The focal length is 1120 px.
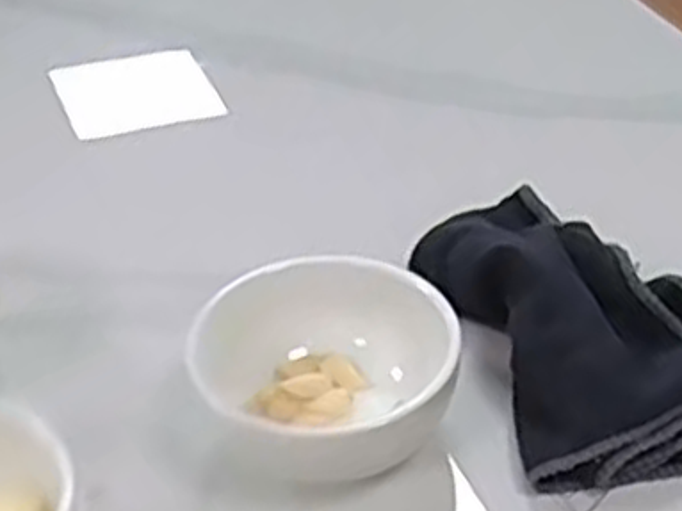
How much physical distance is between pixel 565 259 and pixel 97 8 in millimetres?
390

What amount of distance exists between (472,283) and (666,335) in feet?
0.292

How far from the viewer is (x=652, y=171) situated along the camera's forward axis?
591 mm

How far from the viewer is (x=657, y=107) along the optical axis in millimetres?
628

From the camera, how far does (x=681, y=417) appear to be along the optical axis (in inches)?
16.20

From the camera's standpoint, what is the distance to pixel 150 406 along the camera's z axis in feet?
1.517

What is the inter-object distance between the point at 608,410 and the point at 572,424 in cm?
1.5

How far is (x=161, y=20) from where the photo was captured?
713 mm

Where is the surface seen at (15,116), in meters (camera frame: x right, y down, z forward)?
(-0.170, -0.074, 0.662)

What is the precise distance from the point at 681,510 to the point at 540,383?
72mm

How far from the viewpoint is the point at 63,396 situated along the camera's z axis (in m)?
0.470

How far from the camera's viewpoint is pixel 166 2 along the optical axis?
28.72 inches

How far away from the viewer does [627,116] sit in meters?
0.618

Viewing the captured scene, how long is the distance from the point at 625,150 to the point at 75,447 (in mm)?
320

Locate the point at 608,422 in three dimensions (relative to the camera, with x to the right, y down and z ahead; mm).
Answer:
(99, 62, 407)

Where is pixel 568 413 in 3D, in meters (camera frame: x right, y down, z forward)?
(0.085, 0.059, 0.412)

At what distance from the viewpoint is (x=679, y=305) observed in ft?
1.428
